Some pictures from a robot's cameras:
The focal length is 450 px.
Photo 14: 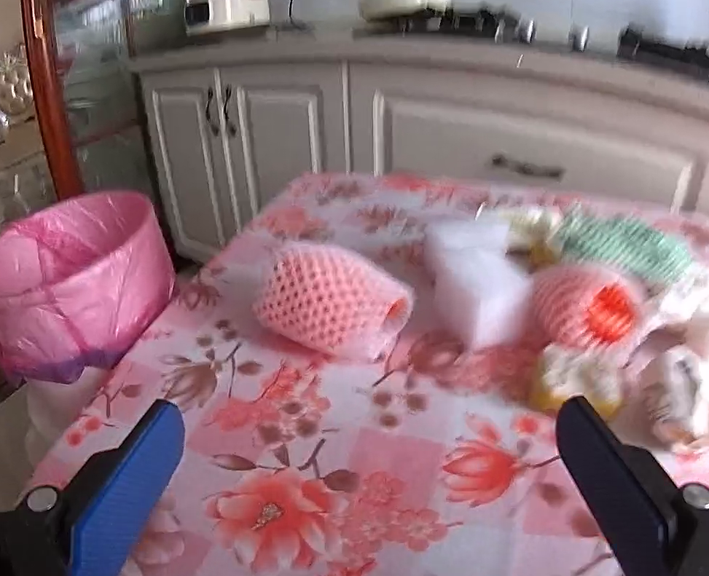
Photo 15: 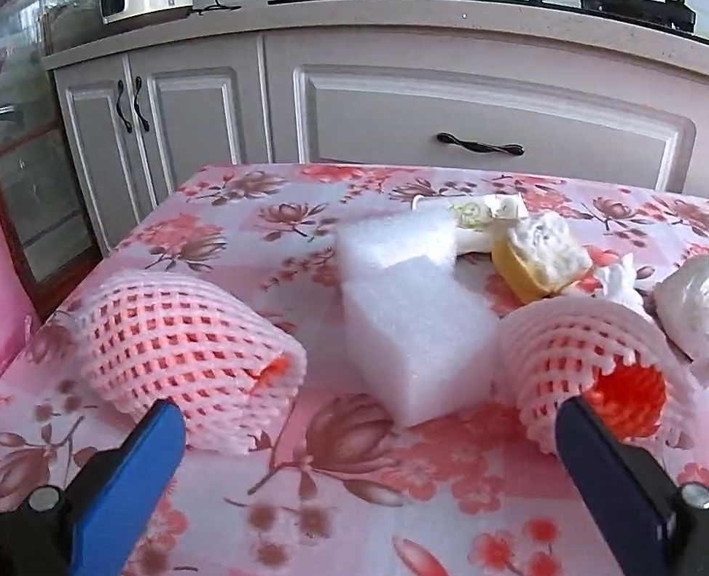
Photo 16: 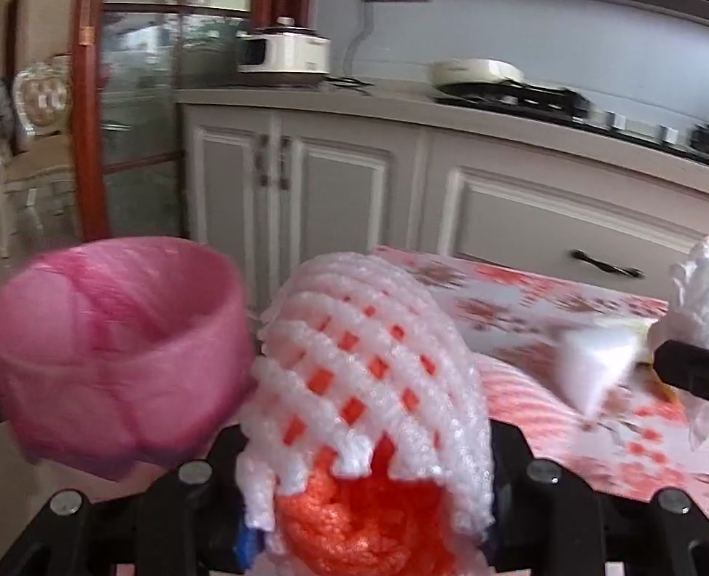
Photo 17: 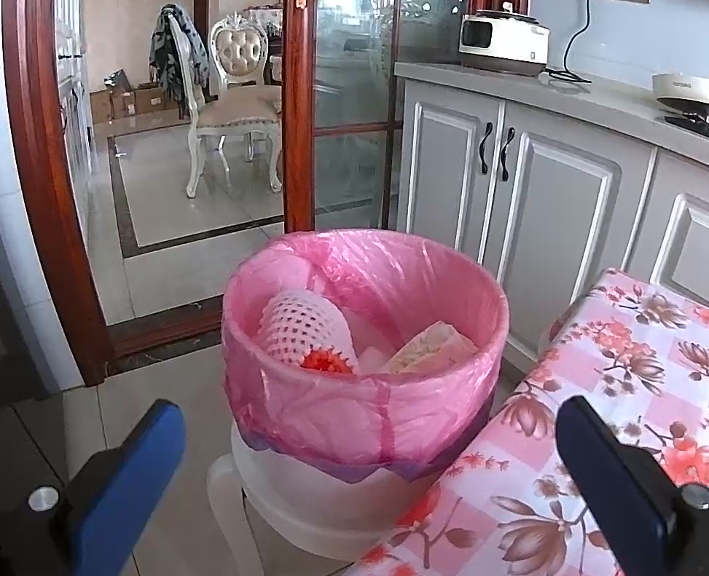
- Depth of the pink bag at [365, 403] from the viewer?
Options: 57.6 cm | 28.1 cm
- 28.1 cm
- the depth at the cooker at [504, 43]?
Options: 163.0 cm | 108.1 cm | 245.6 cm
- 108.1 cm
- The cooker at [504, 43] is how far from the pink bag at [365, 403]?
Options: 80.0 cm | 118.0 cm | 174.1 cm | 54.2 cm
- 118.0 cm
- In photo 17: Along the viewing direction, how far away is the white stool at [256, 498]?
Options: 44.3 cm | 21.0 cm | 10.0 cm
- 44.3 cm
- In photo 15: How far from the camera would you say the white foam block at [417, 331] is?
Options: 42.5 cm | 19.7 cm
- 19.7 cm
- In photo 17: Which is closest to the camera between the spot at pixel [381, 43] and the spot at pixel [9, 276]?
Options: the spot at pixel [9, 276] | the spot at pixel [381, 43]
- the spot at pixel [9, 276]
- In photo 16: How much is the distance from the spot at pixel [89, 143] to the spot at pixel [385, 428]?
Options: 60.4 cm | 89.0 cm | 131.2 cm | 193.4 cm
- 131.2 cm
